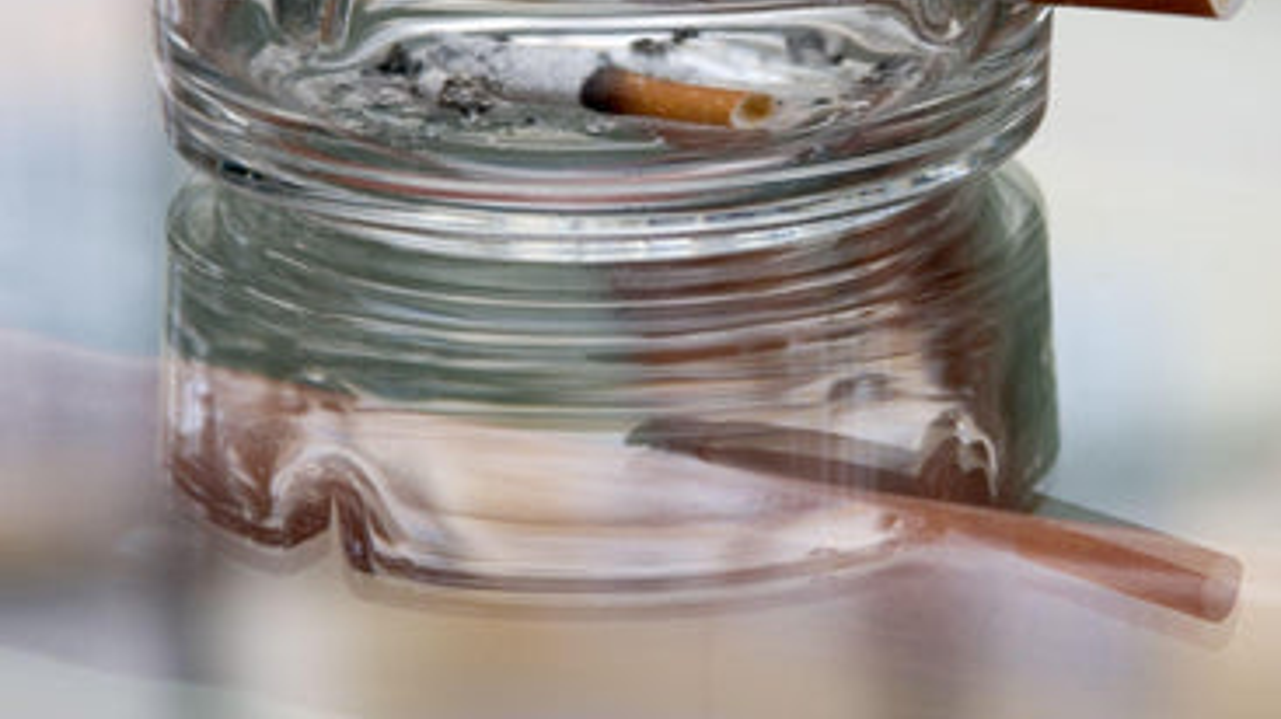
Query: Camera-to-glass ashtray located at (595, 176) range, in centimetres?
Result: 50.9
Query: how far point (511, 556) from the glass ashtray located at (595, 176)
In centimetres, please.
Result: 5.3
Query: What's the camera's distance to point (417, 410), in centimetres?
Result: 50.3
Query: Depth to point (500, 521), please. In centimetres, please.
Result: 47.9
